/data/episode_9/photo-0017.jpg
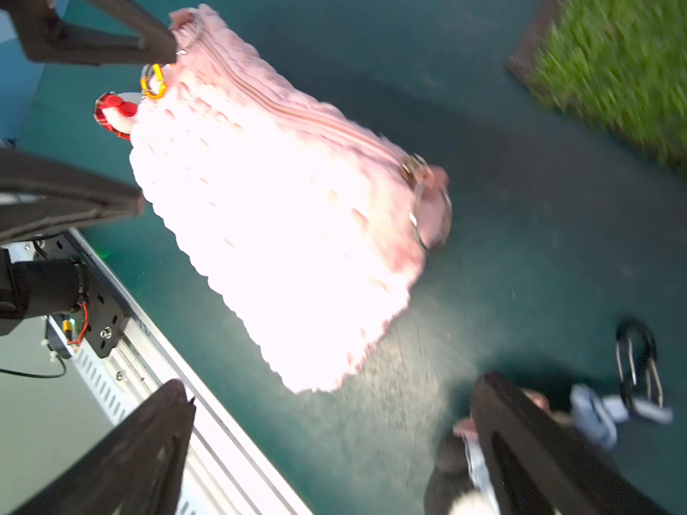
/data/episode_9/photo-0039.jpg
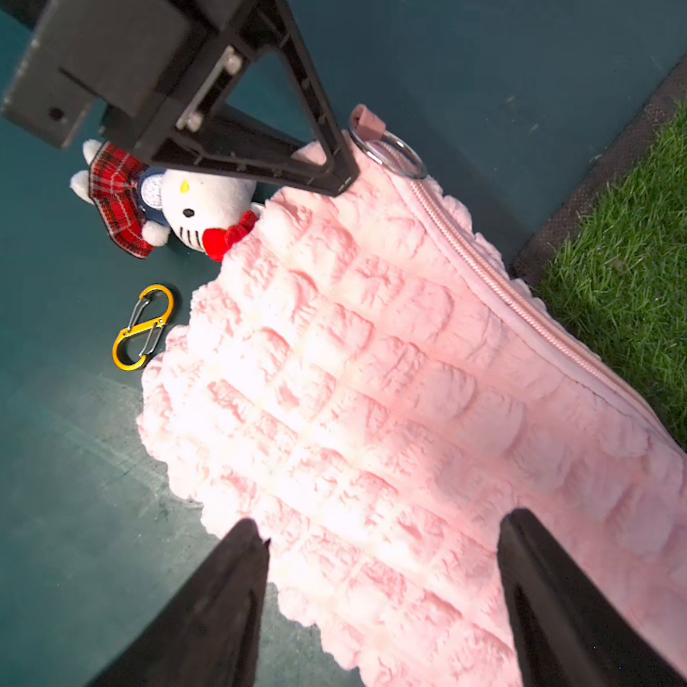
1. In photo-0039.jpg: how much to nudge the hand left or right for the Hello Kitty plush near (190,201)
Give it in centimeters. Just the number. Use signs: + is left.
10.2
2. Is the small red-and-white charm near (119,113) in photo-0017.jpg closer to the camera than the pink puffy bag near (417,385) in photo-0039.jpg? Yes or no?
No.
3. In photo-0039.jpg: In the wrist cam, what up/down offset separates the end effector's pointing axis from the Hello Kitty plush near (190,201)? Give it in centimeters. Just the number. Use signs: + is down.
-5.3
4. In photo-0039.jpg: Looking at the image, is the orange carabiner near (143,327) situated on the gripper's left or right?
left
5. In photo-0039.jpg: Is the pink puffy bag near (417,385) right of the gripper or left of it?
right
